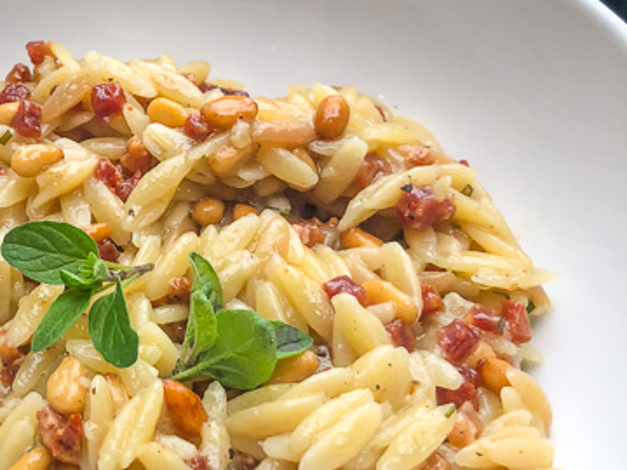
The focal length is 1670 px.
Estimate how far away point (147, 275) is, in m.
0.315
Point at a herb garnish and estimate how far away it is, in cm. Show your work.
Pixel: (79, 286)
Edges: (25, 225), (134, 359)
Span in the image = √((134 - 25)² + (359 - 225)²) = 173 px
Real span ≈ 3.1 cm
Distance from the camera = focal length × real span / span in the image = 1670 × 3.1 / 173 = 29.9 cm
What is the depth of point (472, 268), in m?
0.324
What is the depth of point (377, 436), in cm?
29.2
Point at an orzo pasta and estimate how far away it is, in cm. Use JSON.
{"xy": [150, 453], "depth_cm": 28.6}
